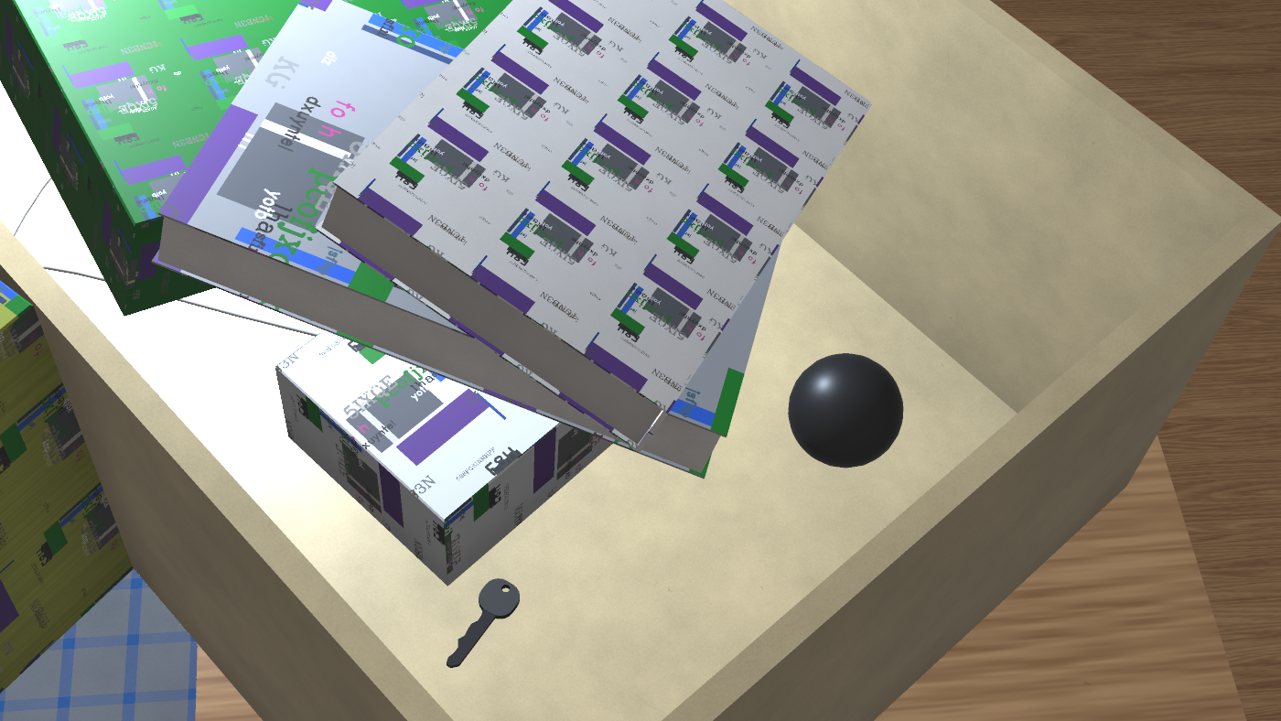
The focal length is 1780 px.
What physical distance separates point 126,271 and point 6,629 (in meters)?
0.167

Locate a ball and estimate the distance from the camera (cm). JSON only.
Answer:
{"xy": [845, 410], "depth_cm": 85.6}

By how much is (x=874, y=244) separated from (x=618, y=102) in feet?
0.771

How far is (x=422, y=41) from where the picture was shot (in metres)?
0.792

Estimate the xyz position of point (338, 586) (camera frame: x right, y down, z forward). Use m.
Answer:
(-0.143, 0.107, 0.845)

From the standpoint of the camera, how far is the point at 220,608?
728 millimetres

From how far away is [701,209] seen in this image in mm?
729

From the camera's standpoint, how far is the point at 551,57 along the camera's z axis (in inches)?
29.40

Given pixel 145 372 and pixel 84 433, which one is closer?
pixel 84 433

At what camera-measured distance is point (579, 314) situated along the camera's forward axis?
0.673 meters

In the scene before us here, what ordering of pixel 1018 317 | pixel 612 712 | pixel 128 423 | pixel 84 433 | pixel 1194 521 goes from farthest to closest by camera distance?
pixel 1194 521
pixel 1018 317
pixel 612 712
pixel 84 433
pixel 128 423

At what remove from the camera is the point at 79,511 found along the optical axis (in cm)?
77.5

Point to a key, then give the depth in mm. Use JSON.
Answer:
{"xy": [491, 610], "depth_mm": 839}

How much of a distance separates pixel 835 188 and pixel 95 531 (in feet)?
1.336

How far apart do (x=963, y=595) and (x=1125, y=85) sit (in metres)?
1.413

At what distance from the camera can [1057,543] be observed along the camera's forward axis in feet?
2.850

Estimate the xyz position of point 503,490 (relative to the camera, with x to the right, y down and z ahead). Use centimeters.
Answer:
(-6.3, 6.0, 82.5)

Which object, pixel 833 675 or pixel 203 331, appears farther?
pixel 203 331

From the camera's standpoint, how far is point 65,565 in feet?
2.597
